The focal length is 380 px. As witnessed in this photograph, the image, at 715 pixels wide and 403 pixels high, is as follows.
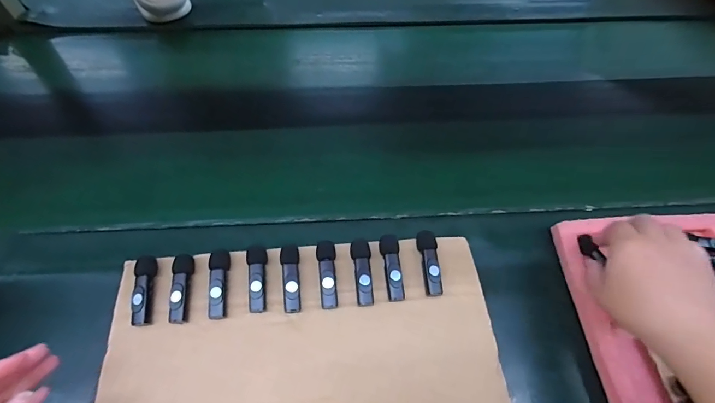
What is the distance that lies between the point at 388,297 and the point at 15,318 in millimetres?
399

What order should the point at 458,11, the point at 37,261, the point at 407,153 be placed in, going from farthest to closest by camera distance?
1. the point at 458,11
2. the point at 407,153
3. the point at 37,261

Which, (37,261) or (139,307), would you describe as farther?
(37,261)

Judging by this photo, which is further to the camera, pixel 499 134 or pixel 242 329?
pixel 499 134

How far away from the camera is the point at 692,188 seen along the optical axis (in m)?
0.51

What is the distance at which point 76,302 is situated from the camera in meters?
0.42

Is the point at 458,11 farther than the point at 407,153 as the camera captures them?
Yes

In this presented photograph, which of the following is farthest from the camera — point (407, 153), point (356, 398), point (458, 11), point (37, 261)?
point (458, 11)

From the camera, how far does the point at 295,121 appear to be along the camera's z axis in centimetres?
60.4

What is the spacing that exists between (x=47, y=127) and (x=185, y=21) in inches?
13.89

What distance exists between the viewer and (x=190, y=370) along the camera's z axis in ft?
1.10

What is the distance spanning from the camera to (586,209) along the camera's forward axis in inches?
19.20

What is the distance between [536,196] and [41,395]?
1.823 feet

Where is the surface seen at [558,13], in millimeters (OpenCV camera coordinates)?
(380, -355, 723)

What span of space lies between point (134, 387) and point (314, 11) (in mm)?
639

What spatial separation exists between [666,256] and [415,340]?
22.2 centimetres

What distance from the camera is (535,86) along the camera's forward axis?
1.947ft

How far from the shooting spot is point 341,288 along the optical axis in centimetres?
36.9

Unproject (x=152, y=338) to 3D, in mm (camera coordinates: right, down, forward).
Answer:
(-185, 123, 343)

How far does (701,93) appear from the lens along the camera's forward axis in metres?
0.65

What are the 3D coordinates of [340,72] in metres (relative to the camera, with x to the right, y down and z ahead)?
(-0.028, -0.210, 0.616)

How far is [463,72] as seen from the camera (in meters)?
0.60

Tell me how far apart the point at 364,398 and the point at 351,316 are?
0.07m
